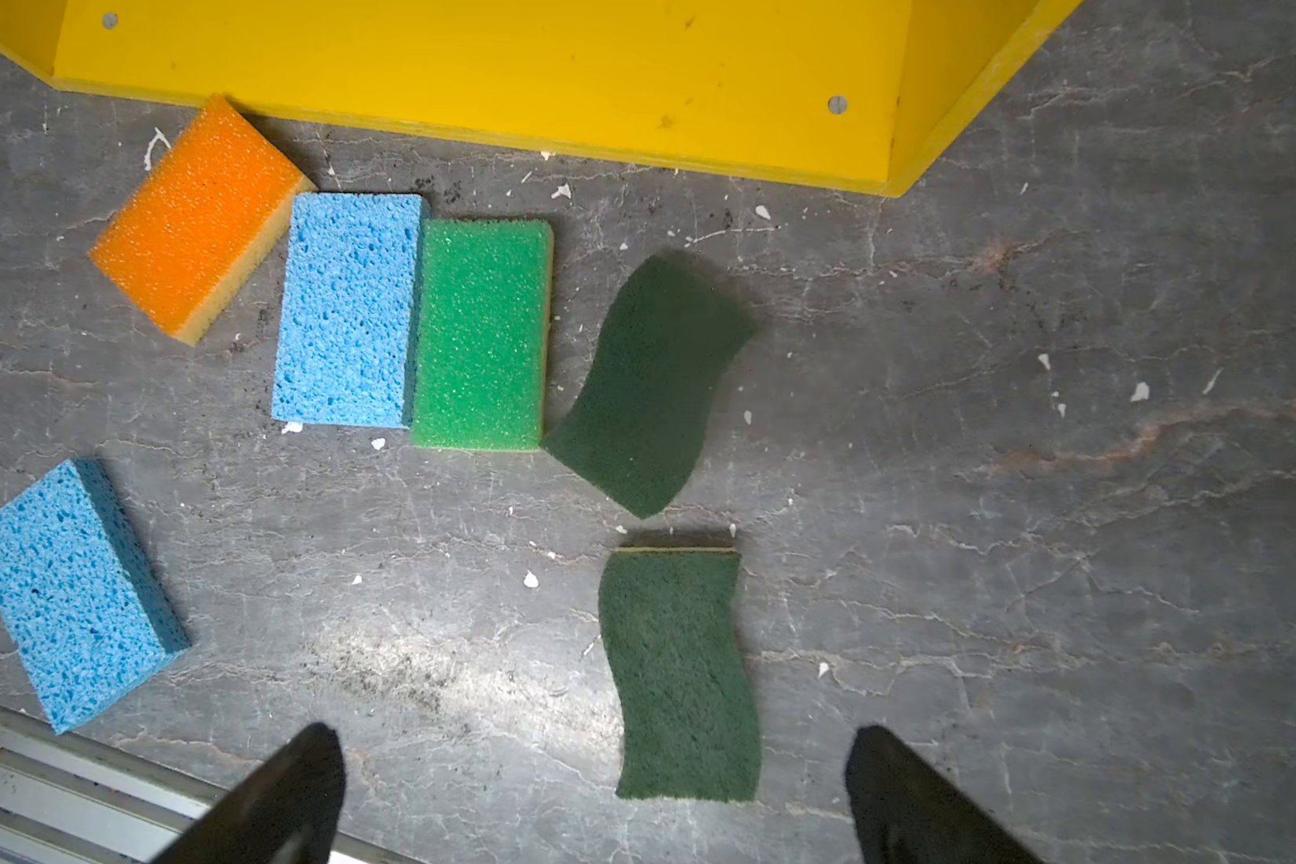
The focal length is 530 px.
object length the orange sponge (meters): 0.114
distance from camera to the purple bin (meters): No purple bin in this image
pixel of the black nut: Not in this picture
